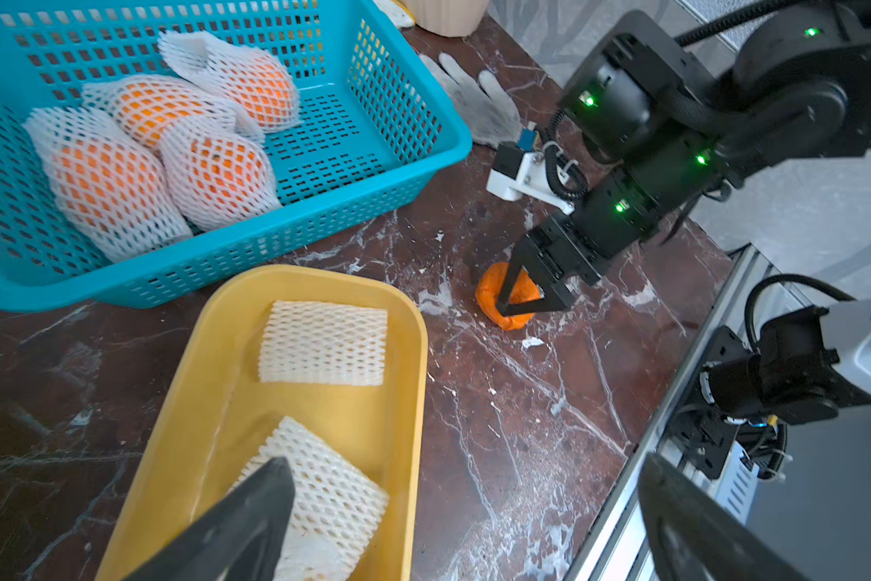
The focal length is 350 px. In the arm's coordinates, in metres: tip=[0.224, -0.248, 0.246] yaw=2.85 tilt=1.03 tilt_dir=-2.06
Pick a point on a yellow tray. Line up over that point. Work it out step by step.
Yellow tray: pixel (223, 411)
Where the gripper would land: (379, 485)
Error right in the picture ≈ -0.124 m
Error up in the picture ≈ 0.046 m
Picture right, in the arm's axes = (cos(yaw), sin(yaw)) = (cos(2.85), sin(2.85)) = (-0.958, 0.287)
Picture up, in the arm's axes = (-sin(yaw), cos(yaw)) = (-0.287, -0.958)
Move = error right · picture right + error up · picture up = -0.124 · (-0.958, 0.287) + 0.046 · (-0.287, -0.958) = (0.106, -0.080) m
Goal = tip + move = (0.224, -0.248) + (0.106, -0.080) = (0.330, -0.328) m
Length of the move = √(0.106² + (-0.080)²) = 0.133 m
Lined up before the move (within 0.02 m)? 0.133 ≥ 0.02, so no
